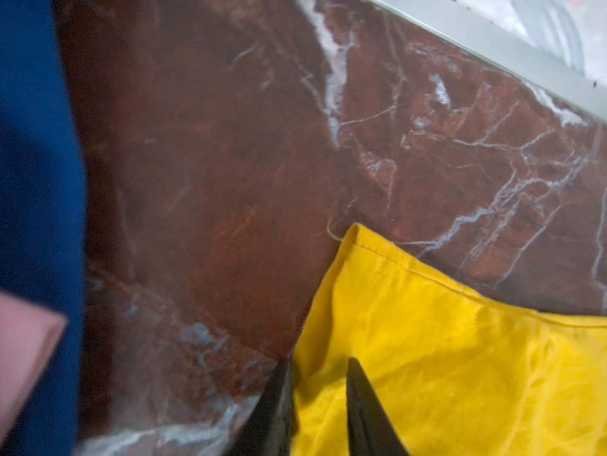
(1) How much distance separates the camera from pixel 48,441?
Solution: 7.0 cm
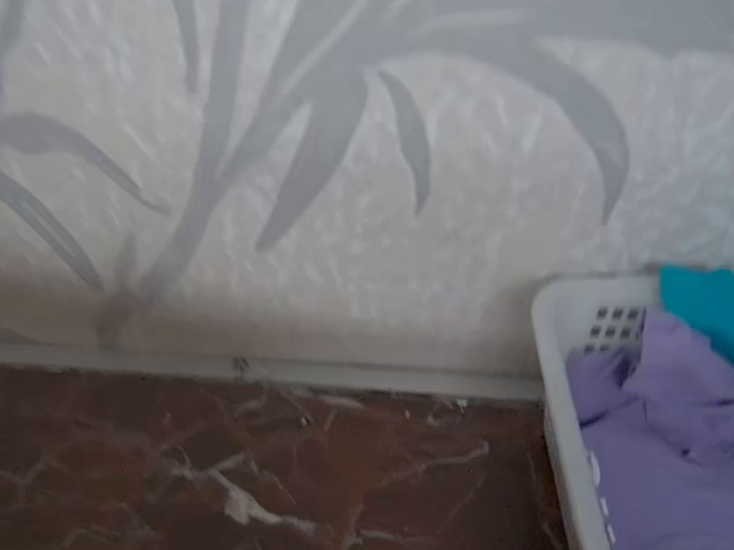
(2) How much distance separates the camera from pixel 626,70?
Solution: 39.2 cm
